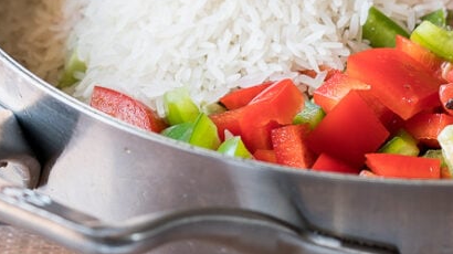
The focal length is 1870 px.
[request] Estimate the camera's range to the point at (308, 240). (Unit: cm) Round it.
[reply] 49
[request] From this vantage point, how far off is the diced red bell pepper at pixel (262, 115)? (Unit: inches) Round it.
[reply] 22
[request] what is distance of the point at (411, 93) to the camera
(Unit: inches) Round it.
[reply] 22
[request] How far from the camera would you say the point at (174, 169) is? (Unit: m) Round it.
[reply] 0.50
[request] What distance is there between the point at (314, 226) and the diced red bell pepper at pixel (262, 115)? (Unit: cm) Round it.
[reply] 7
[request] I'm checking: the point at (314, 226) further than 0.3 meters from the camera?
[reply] Yes.
